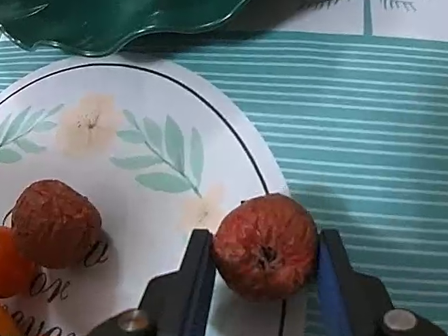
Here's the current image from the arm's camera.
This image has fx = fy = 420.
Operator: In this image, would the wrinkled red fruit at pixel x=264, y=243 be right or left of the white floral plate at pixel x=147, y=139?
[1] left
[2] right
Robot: 2
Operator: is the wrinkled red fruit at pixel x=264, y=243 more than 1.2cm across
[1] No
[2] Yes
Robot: 2
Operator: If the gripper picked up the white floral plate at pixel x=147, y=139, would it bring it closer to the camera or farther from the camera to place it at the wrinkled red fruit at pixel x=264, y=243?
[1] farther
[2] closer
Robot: 2
